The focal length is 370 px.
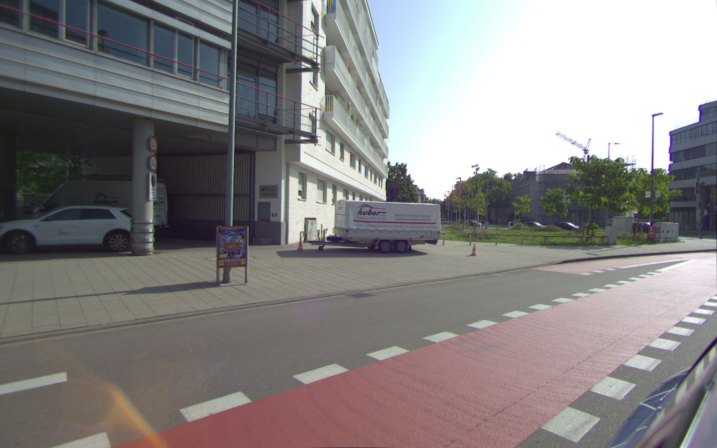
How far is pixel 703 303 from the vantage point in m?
7.04

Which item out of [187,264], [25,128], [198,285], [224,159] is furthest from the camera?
[224,159]

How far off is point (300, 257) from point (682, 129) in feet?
311

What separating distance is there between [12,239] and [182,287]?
7646 mm

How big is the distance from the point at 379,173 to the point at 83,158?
33.1 metres

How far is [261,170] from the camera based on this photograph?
1776 centimetres

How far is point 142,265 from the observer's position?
997cm

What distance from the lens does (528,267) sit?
41.7ft

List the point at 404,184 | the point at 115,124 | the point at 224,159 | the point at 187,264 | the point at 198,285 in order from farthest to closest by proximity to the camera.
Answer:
the point at 404,184 → the point at 224,159 → the point at 115,124 → the point at 187,264 → the point at 198,285

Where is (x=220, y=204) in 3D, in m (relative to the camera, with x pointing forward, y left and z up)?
(18.44, 6.61, 0.72)

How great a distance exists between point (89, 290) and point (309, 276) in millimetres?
4599

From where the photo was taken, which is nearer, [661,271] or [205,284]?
[205,284]

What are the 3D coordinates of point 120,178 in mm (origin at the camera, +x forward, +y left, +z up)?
(16614, 10466, 1790)

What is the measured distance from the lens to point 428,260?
1327 centimetres

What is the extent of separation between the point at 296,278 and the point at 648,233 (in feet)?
108

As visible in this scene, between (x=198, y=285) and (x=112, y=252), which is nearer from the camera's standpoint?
(x=198, y=285)

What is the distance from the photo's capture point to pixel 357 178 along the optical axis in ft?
108

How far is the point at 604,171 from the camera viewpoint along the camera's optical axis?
24.8 meters

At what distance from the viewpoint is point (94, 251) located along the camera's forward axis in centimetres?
1268

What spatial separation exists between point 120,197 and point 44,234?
4.60m

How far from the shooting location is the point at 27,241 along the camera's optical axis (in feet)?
38.3

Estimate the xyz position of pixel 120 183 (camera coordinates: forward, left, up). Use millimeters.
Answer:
(16097, 10107, 1511)

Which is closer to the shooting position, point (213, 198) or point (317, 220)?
point (213, 198)
